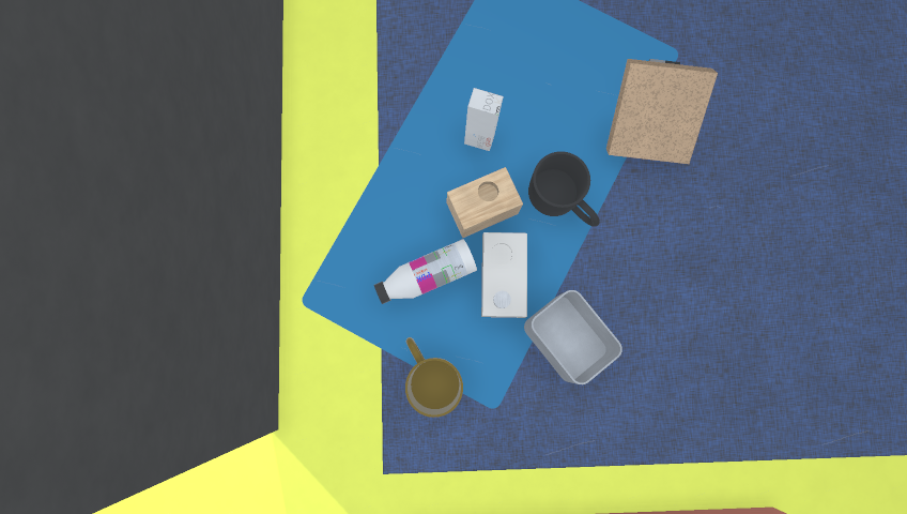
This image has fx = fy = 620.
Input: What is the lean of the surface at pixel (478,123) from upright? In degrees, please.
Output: ~0 deg
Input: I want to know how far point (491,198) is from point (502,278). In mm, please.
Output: ~115 millimetres
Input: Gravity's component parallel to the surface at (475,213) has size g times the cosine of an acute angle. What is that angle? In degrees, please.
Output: ~90 deg
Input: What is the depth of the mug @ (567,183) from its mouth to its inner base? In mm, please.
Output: ~65 millimetres
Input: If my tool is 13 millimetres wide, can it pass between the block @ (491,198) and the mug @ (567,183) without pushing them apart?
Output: Yep
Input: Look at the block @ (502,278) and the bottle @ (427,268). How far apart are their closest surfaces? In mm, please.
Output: ~9 millimetres
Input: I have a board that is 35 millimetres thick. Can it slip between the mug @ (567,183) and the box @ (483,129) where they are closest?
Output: Yep
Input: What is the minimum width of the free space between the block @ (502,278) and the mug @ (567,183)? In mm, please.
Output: ~42 millimetres
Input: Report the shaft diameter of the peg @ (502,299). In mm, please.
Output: ~24 millimetres
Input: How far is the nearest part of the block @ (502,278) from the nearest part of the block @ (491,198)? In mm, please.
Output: ~8 millimetres
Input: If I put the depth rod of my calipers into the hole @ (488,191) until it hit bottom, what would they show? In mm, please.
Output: ~15 millimetres
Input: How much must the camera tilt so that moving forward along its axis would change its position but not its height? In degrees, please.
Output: ~81 deg
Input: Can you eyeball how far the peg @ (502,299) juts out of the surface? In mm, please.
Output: ~7 millimetres
